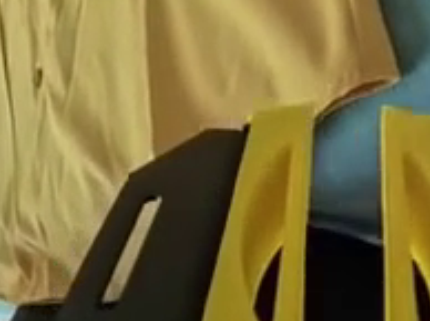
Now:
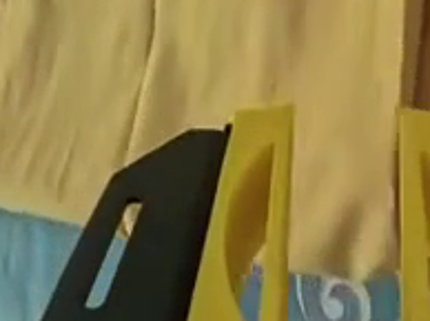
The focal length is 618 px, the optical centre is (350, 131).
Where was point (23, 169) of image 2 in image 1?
[56, 57]
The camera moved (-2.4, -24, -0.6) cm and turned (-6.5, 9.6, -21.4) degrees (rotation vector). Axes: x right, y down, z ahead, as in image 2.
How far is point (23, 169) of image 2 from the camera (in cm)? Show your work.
In image 1: (56, 57)
Lens distortion: too large to triangulate
Depth by eye ≈ 42.9 cm
